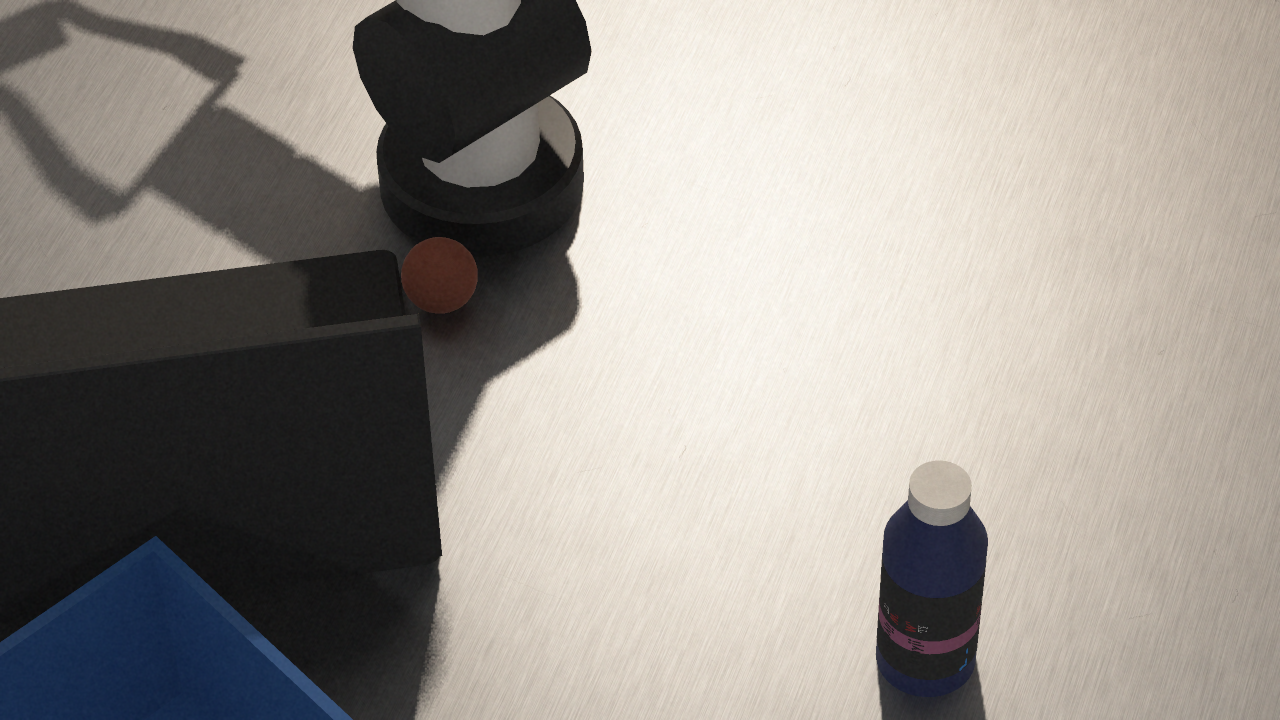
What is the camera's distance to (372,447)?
1.610m

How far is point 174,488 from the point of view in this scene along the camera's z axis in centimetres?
161.1

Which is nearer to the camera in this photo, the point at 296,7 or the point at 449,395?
the point at 449,395

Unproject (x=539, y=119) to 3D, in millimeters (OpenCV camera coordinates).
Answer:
(-58, -139, 1875)

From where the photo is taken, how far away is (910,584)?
1.581 metres

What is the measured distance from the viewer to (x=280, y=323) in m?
1.805

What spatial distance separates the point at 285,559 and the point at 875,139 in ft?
1.509

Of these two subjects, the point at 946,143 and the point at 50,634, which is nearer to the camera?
the point at 50,634

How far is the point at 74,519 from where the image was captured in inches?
63.72

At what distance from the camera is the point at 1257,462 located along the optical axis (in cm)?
174.3

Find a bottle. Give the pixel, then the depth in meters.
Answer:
(931, 584), 1.575 meters

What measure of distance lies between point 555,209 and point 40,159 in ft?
1.027

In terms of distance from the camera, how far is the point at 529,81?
1.783 metres

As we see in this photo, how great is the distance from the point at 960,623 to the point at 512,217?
38.4 centimetres

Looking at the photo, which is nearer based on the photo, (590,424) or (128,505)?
(128,505)

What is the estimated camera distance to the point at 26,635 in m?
1.531

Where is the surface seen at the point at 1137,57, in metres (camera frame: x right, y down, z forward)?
(0.299, -0.182, 1.952)

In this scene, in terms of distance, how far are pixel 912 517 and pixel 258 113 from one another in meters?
0.558

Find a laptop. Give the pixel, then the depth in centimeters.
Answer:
[215,428], 157.6 centimeters
